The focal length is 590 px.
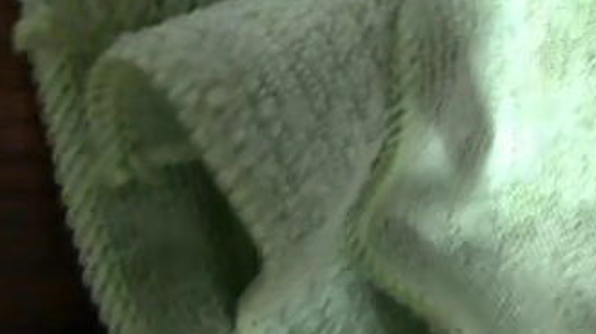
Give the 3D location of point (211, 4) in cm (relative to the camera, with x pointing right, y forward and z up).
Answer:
(-1.3, 9.0, 2.5)

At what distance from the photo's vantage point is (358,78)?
0.281 feet

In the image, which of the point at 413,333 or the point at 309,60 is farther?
the point at 413,333

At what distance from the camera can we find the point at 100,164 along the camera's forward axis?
0.089 m

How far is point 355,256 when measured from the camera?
10.4cm

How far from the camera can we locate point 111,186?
0.091m

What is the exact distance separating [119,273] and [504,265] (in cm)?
7.4

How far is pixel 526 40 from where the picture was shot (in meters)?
0.111

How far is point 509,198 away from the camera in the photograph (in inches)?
4.82

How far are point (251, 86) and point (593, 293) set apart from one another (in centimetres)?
9.6

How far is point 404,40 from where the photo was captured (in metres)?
0.090

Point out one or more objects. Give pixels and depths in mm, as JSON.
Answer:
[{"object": "rumpled cloth", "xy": [524, 133], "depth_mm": 121}]

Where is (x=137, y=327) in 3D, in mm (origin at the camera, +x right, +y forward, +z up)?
(-23, 90, -23)

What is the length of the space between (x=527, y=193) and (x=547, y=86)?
0.078 ft

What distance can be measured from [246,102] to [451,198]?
5.2 centimetres

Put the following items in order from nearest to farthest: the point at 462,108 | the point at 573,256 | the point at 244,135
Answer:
the point at 244,135 → the point at 462,108 → the point at 573,256

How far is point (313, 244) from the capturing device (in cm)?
8.5

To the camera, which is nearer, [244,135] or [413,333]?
[244,135]
